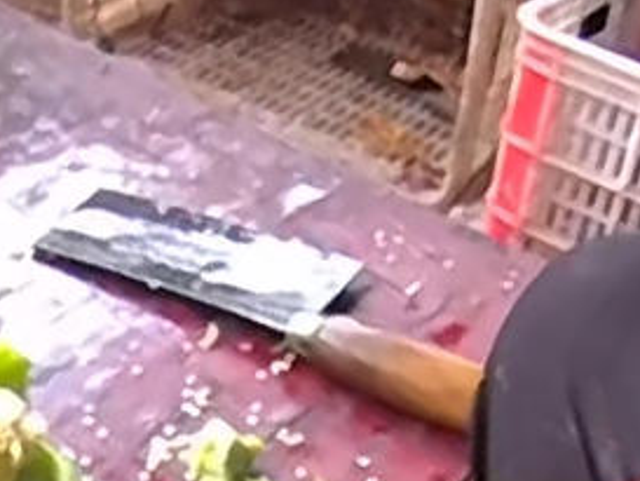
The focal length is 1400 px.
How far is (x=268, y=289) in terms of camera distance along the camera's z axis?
26.88 inches

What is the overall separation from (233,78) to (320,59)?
10.9 cm

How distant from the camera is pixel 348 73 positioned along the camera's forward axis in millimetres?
1587

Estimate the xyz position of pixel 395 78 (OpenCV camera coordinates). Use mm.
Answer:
(85, -184, 1589)

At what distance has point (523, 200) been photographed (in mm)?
1235

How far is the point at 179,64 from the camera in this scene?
1586 millimetres

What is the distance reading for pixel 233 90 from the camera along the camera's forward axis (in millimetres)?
1555

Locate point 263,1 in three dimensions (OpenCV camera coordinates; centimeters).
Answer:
(-7.2, -30.7, 178.4)

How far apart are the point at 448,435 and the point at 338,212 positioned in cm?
18.3

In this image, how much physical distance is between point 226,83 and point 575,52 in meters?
0.53

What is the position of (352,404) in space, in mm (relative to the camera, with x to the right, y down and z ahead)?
(14, 72, 629)

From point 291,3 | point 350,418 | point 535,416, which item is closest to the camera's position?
point 535,416

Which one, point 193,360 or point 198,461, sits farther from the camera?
point 193,360

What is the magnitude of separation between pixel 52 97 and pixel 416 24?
88.2 centimetres

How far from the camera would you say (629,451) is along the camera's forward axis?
1.628ft

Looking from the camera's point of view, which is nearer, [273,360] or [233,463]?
[233,463]

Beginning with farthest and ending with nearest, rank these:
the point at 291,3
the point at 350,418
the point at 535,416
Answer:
the point at 291,3, the point at 350,418, the point at 535,416

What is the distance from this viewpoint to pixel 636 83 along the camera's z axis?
111.4 cm

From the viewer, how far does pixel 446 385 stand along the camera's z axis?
61.6cm

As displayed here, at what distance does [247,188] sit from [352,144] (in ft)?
2.25

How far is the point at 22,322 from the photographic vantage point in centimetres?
65.6

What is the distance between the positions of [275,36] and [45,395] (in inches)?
43.14

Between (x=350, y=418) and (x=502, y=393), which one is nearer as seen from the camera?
(x=502, y=393)
